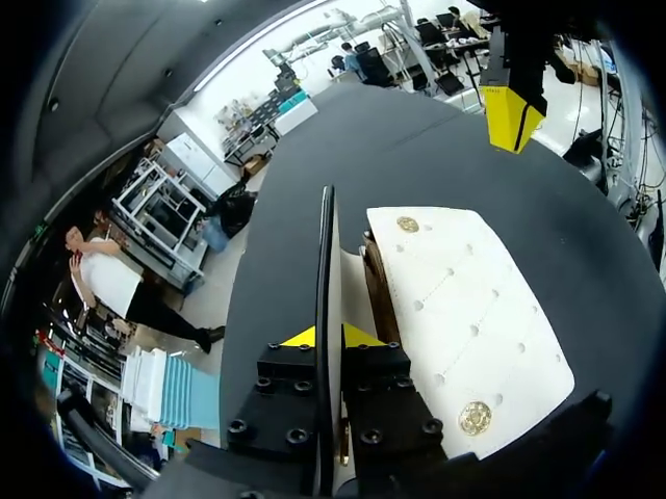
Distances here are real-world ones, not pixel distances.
1. Measure the straight-line distance from point [365, 119] to point [224, 299].
225 cm
2. Measure the straight-line distance from point [173, 244] to point [361, 241].
349 cm
3. Measure the straight-line distance from point [447, 171] to point [445, 381].
33 cm
4. Which of these two is further from the camera: point [445, 381], point [361, 241]?
point [361, 241]
5. What's the depth to point [365, 119]?
68 cm
6. What's the depth to point [173, 244]?
276 cm
7. checking depth order, point [224, 299] or point [447, 171] nearer the camera?
point [447, 171]
